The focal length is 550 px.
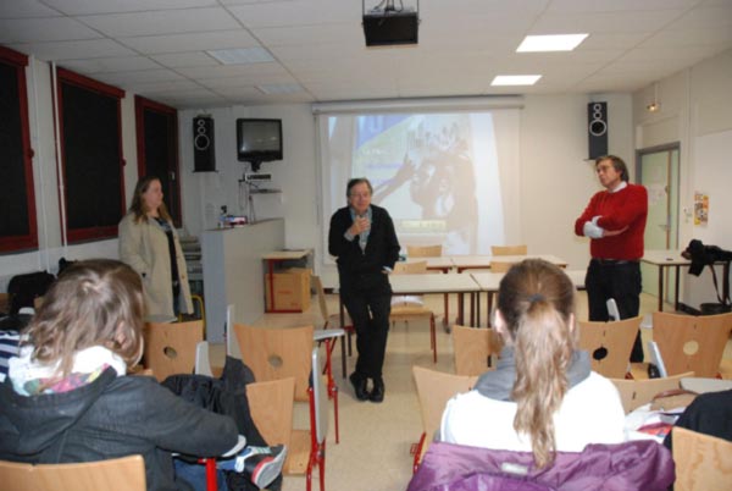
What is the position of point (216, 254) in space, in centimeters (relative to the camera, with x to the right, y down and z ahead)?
(-142, 9, 524)

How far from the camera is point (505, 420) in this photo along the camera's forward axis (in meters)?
1.24

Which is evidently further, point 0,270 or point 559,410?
point 0,270

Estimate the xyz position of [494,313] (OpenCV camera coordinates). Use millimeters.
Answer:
(344, 181, 1472)

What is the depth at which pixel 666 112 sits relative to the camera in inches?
251

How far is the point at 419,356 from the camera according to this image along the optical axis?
477cm

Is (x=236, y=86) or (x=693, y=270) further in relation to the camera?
(x=236, y=86)

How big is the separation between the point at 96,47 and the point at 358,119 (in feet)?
12.2

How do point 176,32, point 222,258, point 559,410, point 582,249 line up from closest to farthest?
point 559,410 → point 176,32 → point 222,258 → point 582,249

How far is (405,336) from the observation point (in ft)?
17.8

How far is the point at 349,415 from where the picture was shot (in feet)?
11.6

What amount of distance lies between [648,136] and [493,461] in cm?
693

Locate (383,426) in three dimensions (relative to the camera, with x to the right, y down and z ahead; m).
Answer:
(0.11, 1.11, 3.37)

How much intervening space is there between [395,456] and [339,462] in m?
0.31

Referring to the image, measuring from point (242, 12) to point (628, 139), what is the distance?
5.71 m

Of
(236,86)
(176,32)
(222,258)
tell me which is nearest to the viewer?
(176,32)

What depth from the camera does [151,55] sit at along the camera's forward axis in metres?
4.81

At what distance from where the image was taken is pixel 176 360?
2752 mm

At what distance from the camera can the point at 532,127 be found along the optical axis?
7.47 meters

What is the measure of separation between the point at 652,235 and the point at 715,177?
1787 millimetres

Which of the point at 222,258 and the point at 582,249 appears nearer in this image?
the point at 222,258

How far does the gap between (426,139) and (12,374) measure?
669cm

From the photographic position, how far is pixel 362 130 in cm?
759
